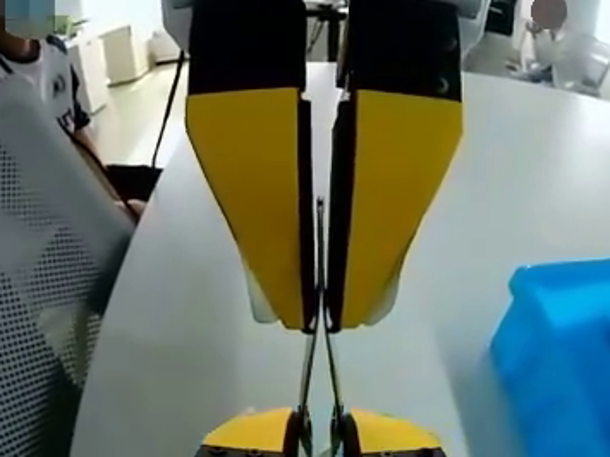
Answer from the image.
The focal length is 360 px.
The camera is 161 millimetres above the table.
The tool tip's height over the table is 31 millimetres.
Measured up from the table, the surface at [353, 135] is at 135 millimetres.
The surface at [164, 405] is 0 millimetres above the table.
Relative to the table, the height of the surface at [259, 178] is 129 millimetres.
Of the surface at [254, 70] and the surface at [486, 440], the surface at [254, 70] is higher.
